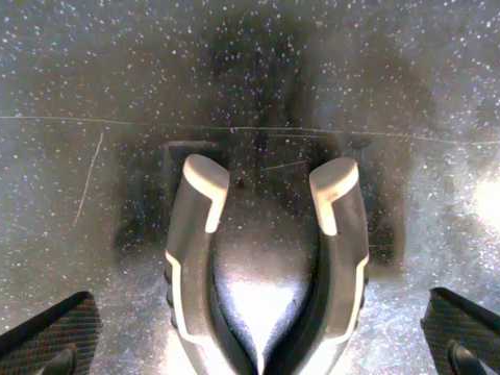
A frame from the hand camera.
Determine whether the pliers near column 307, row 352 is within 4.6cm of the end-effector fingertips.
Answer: yes
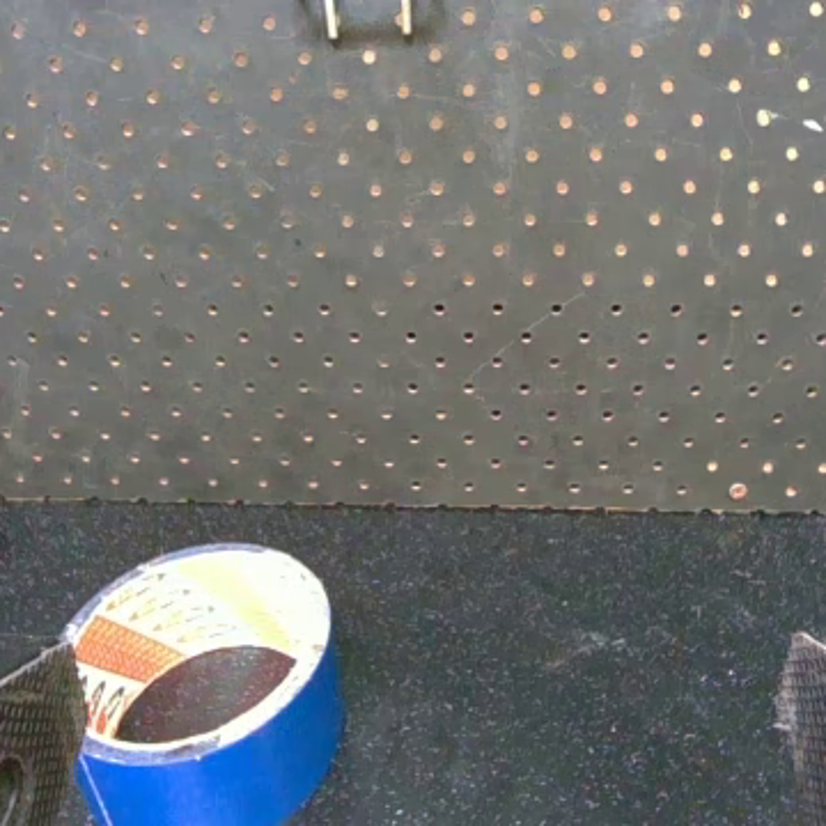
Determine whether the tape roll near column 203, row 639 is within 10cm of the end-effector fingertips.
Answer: no
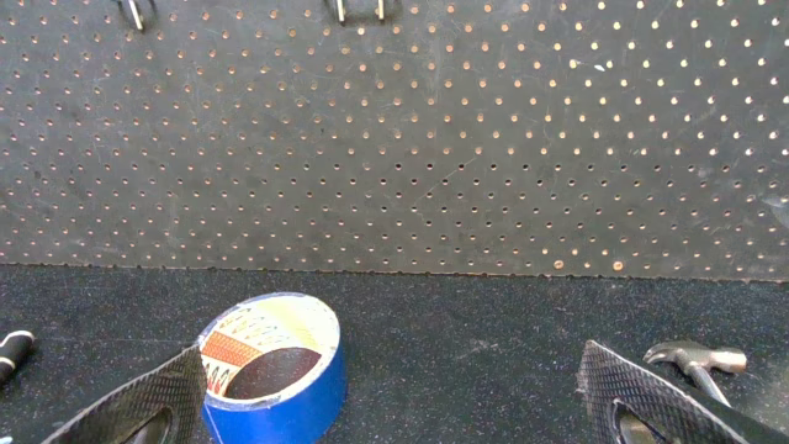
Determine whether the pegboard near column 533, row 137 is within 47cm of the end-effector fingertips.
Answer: yes
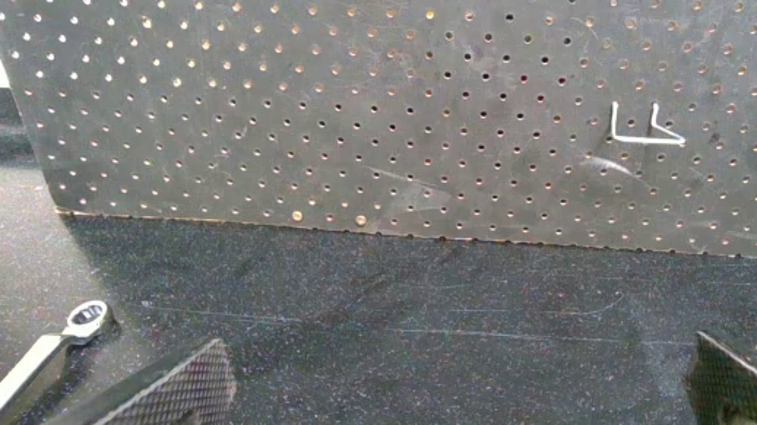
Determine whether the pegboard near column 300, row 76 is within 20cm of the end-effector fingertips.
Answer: no
